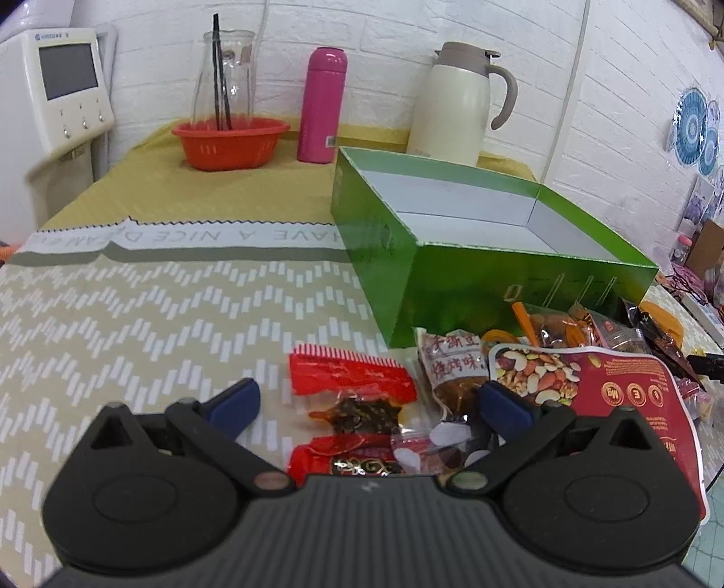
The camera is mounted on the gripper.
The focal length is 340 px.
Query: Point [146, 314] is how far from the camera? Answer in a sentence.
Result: From the lens, point [146, 314] is about 177 millimetres away.
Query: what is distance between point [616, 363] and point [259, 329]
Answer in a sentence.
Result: Measured in 3D, the distance from point [616, 363] to point [259, 329] is 209 millimetres.
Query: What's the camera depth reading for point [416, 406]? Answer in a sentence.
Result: The z-distance from the camera to point [416, 406] is 164 millimetres.
